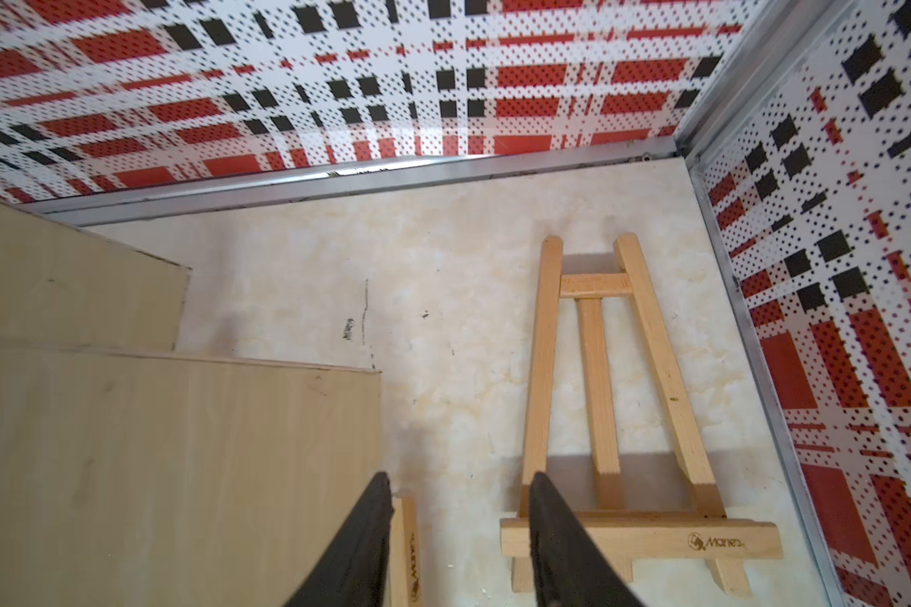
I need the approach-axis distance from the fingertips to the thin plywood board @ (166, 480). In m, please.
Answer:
Approximately 0.035 metres.
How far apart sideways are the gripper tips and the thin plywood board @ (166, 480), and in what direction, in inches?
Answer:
For the thin plywood board @ (166, 480): 4.9 inches to the left.
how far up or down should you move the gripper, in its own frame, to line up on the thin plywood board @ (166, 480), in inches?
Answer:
The TCP, moving up or down in the tool frame to center on the thin plywood board @ (166, 480), needs to go 1.6 inches down.
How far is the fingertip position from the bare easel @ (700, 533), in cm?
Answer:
It measures 25.0 centimetres.
